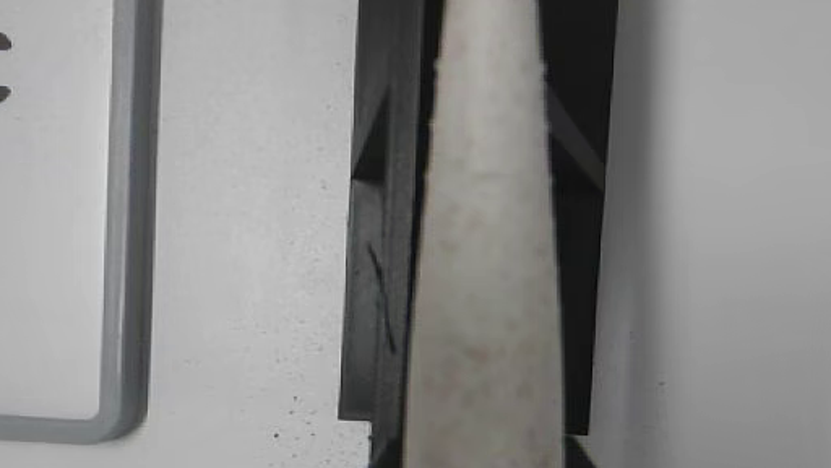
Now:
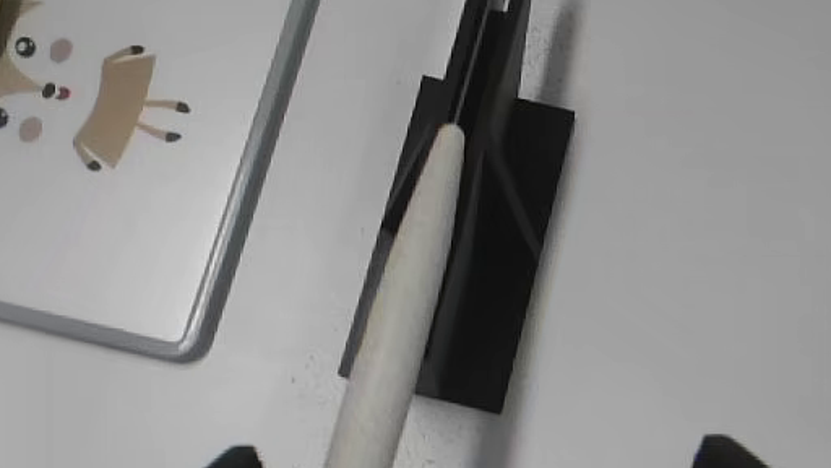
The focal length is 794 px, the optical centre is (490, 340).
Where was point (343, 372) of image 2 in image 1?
[346, 414]
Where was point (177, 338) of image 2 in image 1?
[94, 416]
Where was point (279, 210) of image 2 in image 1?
[193, 182]
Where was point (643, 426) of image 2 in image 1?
[799, 412]
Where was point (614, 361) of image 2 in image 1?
[742, 323]
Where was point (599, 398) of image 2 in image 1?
[727, 383]
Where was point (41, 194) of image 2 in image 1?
out of view
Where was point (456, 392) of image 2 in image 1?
hidden
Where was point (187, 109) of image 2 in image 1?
[8, 48]
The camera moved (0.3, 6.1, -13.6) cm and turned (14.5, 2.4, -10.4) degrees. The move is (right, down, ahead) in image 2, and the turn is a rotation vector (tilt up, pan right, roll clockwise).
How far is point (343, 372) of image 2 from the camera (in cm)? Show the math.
Match in image 1: (346, 414)
Lens distortion: small
Without the rotation = (346, 414) rotated by (-14.5, -2.4, 10.4) degrees = (272, 594)
Disparity in y = 594 − 372 = 222 px
Pixels from centre = 594 − 340 = 254 px
Depth = (focal length × move down − pixels from centre × move ahead) ÷ disparity = (794 × 6.1 − 254 × (-13.6)) ÷ 222 = (4843.4 − (-3454.4)) ÷ 222 = 8297.8 ÷ 222 = 37.4 cm
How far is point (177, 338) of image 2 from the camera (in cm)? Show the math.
Match in image 1: (94, 416)
Lens distortion: small
Without the rotation = (94, 416) rotated by (-14.5, -2.4, 10.4) degrees = (5, 548)
Disparity in y = 548 − 338 = 210 px
Pixels from centre = 548 − 340 = 208 px
Depth = (focal length × move down − pixels from centre × move ahead) ÷ disparity = (794 × 6.1 − 208 × (-13.6)) ÷ 210 = (4843.4 − (-2828.8)) ÷ 210 = 7672.2 ÷ 210 = 36.5 cm
